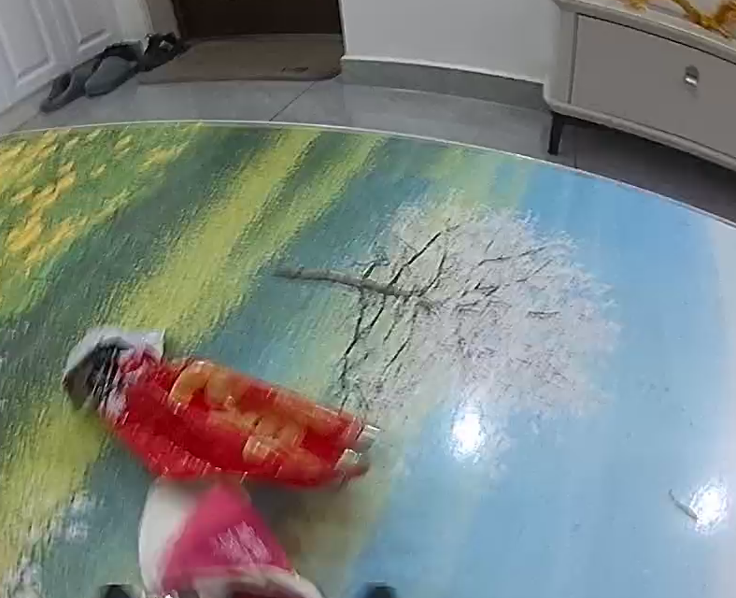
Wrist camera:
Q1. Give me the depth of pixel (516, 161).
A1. Looks like 27.6cm.

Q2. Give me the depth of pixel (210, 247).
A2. Looks like 22.6cm.

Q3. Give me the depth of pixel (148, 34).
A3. Looks like 217.6cm.

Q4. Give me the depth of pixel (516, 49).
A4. Looks like 149.0cm.

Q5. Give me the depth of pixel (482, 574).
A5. Looks like 12.3cm.

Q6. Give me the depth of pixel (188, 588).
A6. Looks like 9.0cm.

